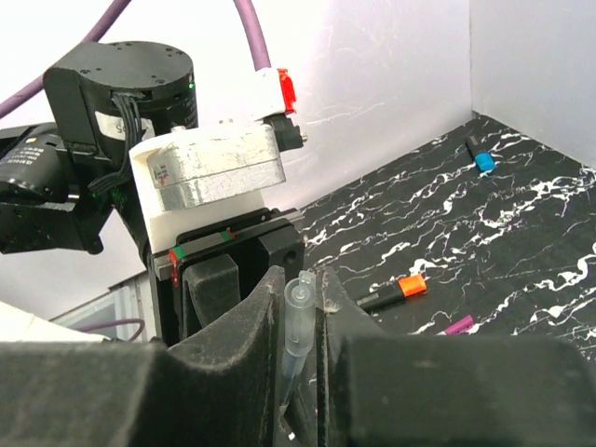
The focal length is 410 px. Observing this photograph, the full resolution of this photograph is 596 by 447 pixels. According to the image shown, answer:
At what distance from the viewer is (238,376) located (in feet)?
0.20

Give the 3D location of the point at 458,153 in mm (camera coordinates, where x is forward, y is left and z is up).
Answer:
(769, -313, 137)

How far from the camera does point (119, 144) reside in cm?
21.6

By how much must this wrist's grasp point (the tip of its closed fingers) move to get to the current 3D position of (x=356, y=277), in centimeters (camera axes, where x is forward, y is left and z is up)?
(47.7, -9.0, -6.6)

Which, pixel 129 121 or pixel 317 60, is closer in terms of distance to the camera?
pixel 129 121

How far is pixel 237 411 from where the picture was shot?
6.1 cm

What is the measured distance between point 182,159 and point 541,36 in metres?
0.71

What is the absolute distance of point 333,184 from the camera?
0.81 metres

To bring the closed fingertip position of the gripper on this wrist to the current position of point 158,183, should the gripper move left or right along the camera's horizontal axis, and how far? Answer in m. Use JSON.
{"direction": "left", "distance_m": 0.053}

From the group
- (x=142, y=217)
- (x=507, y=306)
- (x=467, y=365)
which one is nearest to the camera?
(x=467, y=365)

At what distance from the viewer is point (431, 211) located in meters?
0.68

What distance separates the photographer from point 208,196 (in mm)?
142

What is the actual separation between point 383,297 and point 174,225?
0.45 m

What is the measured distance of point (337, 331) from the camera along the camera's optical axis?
0.08m

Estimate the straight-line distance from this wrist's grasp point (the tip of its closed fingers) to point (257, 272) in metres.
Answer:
0.06

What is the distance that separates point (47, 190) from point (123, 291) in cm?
56.8

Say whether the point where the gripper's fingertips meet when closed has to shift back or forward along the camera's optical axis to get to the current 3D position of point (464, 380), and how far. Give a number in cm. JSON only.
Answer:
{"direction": "back", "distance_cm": 11.8}

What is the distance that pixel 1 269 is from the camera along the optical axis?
677mm

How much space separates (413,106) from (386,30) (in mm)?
167

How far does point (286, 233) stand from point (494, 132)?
2.381 feet

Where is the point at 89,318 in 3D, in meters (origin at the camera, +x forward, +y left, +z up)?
(0.740, 0.371, -0.170)

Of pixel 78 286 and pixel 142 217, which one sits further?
pixel 78 286

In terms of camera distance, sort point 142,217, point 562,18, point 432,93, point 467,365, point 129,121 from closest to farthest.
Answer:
point 467,365, point 129,121, point 142,217, point 562,18, point 432,93

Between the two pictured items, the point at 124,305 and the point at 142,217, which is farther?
the point at 124,305

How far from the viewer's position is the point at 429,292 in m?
0.57

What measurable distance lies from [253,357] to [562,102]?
0.77 m

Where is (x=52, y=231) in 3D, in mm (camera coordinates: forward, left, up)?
(249, 146, -5)
